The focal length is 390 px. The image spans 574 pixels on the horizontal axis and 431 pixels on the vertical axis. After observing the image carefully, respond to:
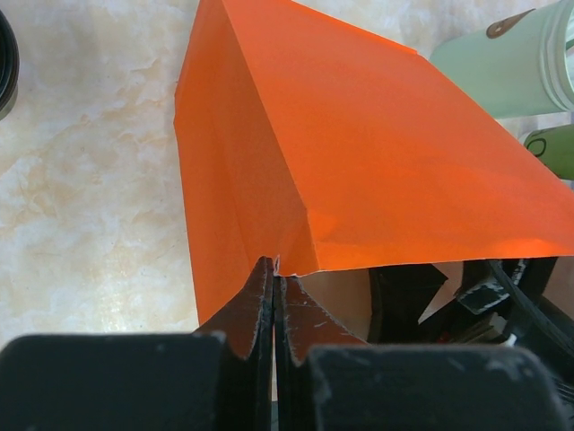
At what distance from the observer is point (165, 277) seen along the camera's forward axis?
0.362 m

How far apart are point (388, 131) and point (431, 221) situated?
0.199 ft

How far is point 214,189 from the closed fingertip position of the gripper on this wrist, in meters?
0.088

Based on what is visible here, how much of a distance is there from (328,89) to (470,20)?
1.367 ft

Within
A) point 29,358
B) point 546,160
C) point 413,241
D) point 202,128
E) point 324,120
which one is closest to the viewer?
point 29,358

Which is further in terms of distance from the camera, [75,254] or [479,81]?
[479,81]

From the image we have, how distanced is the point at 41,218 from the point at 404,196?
0.955 ft

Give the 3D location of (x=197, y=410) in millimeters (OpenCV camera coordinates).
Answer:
(-7, 15, 29)

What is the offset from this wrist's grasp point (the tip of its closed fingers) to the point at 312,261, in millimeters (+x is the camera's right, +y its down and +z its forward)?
(13, -5, -27)

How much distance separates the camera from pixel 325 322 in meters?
0.085

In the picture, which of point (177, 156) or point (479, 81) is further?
point (479, 81)

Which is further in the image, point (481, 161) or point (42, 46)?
point (42, 46)

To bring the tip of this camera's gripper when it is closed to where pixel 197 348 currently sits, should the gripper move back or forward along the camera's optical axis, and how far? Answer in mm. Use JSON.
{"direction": "back", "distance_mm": 117}

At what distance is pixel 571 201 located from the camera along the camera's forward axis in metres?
0.219

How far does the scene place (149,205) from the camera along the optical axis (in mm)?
349

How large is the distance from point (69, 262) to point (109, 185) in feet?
0.243

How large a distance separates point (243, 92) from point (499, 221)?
5.25 inches

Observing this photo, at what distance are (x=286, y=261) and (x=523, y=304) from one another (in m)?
0.118

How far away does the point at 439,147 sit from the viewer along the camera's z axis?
0.678ft

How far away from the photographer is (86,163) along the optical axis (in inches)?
12.64

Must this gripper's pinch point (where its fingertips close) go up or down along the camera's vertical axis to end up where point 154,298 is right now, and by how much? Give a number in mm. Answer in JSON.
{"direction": "down", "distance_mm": 59}

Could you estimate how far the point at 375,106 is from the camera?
21.2 centimetres

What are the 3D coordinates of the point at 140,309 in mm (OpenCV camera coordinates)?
(-136, 87, 355)

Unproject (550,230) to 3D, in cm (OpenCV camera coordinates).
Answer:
(12.4, 0.7, 18.5)

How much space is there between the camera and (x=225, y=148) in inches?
8.23

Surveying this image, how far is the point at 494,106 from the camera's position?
0.440 meters

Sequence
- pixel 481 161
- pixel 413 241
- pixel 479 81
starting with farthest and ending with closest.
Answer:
pixel 479 81 → pixel 481 161 → pixel 413 241
